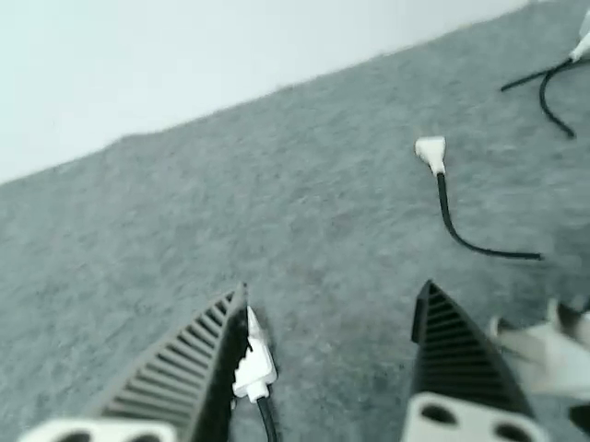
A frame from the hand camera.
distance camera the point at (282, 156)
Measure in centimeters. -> About 39.8 cm from the camera.
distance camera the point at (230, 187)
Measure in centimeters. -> About 38.2 cm from the camera.
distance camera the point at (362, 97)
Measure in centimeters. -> About 43.8 cm from the camera.
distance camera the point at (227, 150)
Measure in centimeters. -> About 42.2 cm from the camera.
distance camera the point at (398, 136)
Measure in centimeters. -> About 38.1 cm from the camera.
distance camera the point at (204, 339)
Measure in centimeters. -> About 9.8 cm from the camera.
